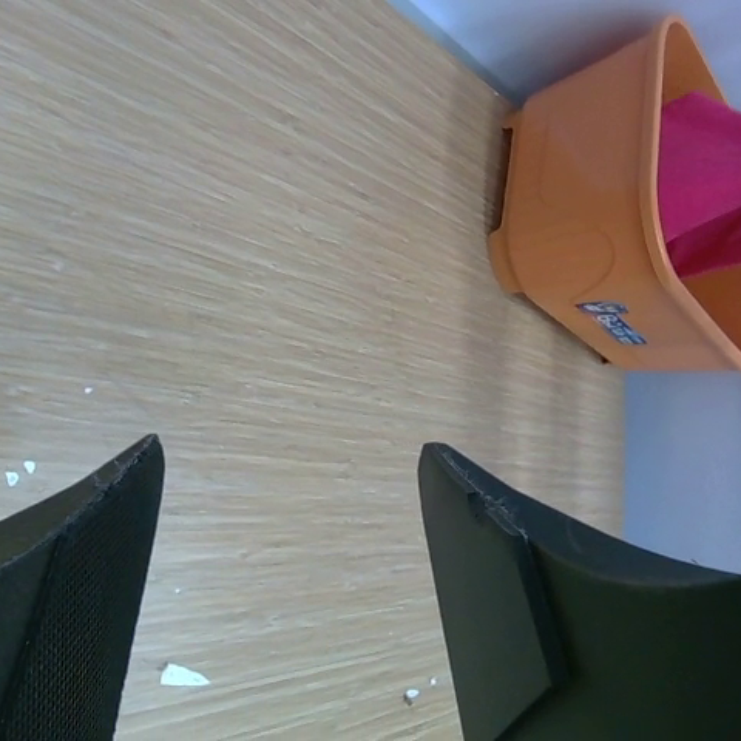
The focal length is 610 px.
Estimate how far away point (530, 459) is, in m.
0.65
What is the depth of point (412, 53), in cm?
56.3
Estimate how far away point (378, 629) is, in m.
0.48
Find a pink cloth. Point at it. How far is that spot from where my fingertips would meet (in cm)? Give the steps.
Where the fingertips would meet: at (295, 448), depth ≈ 14.9 cm
Pink cloth: at (727, 169), depth ≈ 59.2 cm
Forward = object depth - fingertip depth = 59.2 - 14.9 = 44.3 cm
Right of the fingertips ≈ 41.8 cm
Down from the fingertips ≈ -22.1 cm
Straight-line distance = √(forward² + right² + down²) = √(44.3² + 41.8² + (-22.1)²) = 64.8 cm
